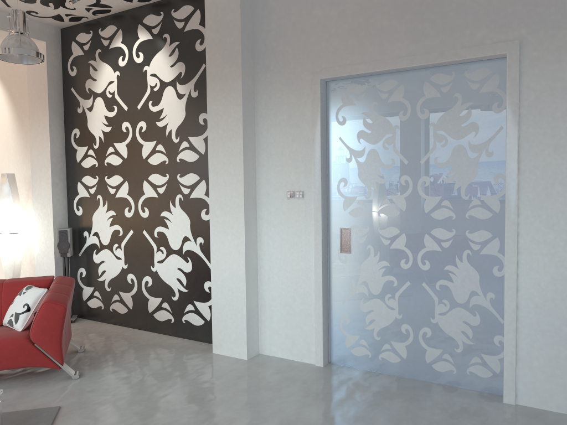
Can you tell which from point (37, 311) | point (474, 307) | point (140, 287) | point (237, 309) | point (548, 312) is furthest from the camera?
point (140, 287)

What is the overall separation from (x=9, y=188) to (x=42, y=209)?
483mm

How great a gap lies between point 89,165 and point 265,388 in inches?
136

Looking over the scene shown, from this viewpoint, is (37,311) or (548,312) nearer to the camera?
(548,312)

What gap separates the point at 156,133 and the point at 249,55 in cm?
139

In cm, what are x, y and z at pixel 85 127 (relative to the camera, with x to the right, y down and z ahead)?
(-232, -100, 575)

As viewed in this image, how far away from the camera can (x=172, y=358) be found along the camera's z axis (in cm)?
453

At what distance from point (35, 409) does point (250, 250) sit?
2.06 meters

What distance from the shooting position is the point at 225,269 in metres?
4.54

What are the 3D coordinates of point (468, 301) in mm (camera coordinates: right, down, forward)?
(1398, 673, 3716)

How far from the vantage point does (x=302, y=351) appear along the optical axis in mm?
4387

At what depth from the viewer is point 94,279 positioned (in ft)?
19.1

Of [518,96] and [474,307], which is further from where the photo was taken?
[474,307]

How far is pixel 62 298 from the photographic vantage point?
13.5 ft

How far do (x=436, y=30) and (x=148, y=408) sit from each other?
3.47m

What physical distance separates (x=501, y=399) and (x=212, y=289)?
101 inches

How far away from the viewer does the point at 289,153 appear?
14.3 feet

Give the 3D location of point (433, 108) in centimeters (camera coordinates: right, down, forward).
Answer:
(116, -80, 377)

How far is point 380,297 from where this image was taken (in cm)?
408

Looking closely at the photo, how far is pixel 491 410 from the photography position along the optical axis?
11.2 feet

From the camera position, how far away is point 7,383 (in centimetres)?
401

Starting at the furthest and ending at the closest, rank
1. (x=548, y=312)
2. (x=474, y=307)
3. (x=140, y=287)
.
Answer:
(x=140, y=287), (x=474, y=307), (x=548, y=312)

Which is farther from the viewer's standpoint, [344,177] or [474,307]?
[344,177]
